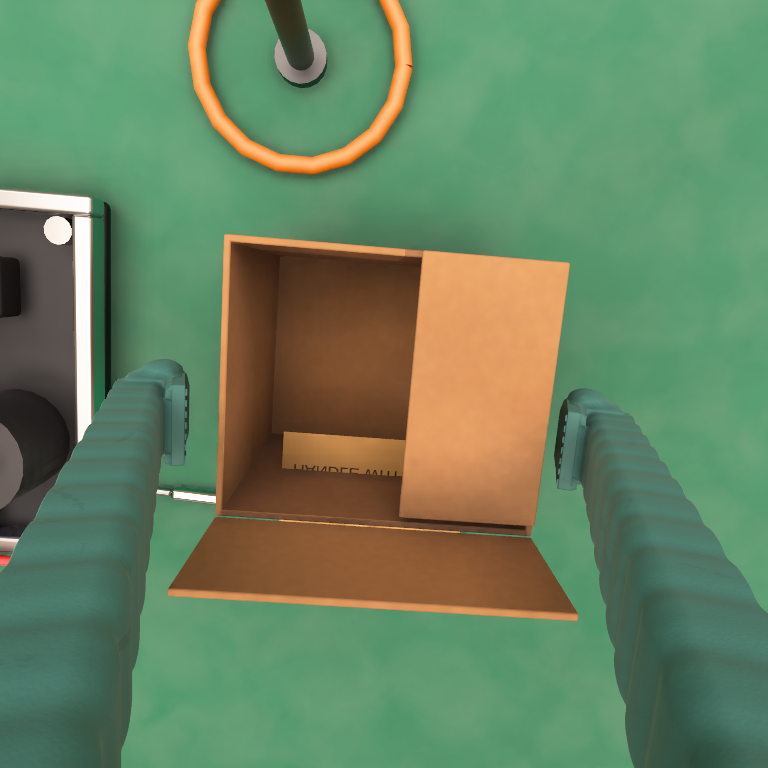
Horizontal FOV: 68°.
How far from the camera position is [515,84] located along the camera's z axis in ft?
1.125

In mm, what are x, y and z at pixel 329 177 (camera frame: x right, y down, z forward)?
(-33, -126, 350)

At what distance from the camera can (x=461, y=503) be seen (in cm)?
24.9

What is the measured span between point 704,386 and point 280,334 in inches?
11.02

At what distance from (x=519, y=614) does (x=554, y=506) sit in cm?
20.8

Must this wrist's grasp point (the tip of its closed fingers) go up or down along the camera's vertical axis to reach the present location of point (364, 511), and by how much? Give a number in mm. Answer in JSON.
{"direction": "down", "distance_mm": 40}

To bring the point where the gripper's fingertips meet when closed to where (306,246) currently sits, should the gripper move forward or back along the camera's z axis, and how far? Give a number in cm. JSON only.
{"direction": "back", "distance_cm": 7.2}

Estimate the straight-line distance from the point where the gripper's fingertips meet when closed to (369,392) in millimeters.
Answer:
70

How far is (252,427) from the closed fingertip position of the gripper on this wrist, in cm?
6.6

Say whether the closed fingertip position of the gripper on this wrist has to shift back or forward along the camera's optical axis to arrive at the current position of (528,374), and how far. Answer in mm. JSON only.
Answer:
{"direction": "back", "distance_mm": 63}

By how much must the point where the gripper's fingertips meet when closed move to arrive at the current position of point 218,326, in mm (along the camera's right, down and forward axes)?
(-101, -54, 62)

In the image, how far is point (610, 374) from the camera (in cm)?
37.6

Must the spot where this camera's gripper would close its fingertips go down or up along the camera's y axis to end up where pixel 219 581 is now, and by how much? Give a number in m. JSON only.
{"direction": "down", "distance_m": 0.050}

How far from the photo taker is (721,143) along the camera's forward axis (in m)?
0.352

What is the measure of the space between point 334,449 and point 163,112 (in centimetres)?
22.5

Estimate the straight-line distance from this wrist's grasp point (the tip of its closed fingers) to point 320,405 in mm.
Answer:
79

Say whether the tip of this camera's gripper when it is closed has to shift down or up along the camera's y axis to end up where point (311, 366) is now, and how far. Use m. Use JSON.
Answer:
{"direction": "up", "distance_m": 0.029}

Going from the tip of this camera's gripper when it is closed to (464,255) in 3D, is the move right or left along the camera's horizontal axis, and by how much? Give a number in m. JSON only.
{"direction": "right", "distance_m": 0.037}

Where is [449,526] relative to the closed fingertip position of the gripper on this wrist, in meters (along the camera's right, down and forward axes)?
(0.034, 0.045, -0.049)

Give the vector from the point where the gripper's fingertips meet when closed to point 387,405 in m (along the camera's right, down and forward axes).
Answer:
(0.007, -0.004, 0.071)
